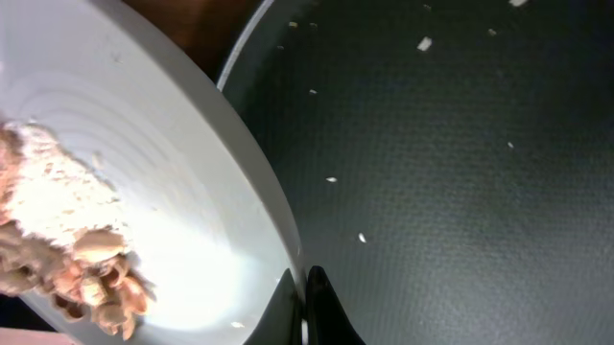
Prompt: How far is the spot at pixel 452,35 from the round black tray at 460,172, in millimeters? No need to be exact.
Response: 76

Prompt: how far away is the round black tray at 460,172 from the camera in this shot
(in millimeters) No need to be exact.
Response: 183

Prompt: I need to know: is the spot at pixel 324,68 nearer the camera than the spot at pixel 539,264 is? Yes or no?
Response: Yes.

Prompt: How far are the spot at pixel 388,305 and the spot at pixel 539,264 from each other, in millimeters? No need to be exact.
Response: 101

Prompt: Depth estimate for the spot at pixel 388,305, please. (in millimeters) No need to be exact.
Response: 216

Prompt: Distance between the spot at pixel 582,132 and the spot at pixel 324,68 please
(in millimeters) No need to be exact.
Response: 146

